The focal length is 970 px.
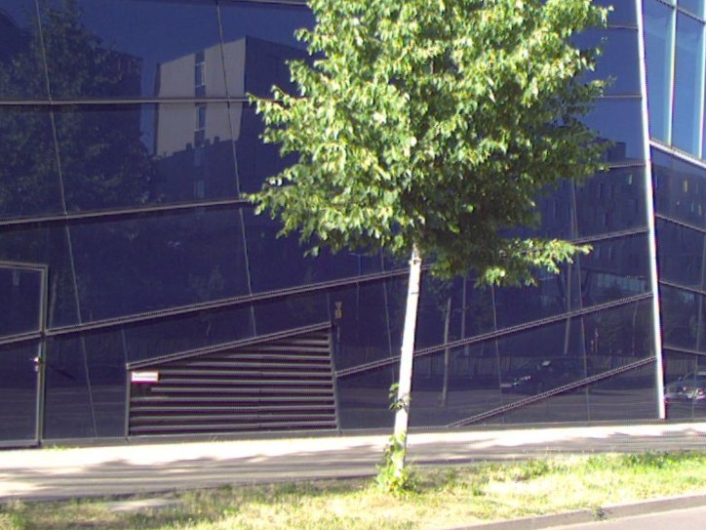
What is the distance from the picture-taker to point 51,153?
11.8 meters

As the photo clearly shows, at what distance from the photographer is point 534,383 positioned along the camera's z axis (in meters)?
18.2

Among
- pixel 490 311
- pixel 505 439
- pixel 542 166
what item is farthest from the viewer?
pixel 490 311

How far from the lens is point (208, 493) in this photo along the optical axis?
912cm

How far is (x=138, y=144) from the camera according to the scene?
12689 millimetres

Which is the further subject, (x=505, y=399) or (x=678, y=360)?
(x=678, y=360)

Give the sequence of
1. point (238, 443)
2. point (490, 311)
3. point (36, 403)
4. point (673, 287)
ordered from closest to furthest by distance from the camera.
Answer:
point (36, 403), point (238, 443), point (490, 311), point (673, 287)

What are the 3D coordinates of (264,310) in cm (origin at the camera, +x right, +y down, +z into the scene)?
(-128, 65, 1400)

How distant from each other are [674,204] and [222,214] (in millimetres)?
12039

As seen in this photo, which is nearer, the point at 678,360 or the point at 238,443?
the point at 238,443

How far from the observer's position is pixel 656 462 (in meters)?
13.7

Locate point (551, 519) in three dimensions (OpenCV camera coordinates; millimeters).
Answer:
(1953, 2411, 9466)

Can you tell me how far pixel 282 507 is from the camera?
340 inches

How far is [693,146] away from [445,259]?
12.9 meters

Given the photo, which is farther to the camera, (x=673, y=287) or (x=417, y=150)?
(x=673, y=287)

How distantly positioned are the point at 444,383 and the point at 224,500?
8.27 metres

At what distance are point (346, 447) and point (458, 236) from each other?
4.12 meters

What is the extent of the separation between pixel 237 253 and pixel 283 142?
3570 mm

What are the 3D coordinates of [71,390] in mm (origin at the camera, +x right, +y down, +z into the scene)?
(-3526, 1516, 11900)

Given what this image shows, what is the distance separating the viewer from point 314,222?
32.6ft

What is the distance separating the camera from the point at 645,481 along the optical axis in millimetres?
11750

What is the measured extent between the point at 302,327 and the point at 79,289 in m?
3.63

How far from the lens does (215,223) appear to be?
13.5 metres
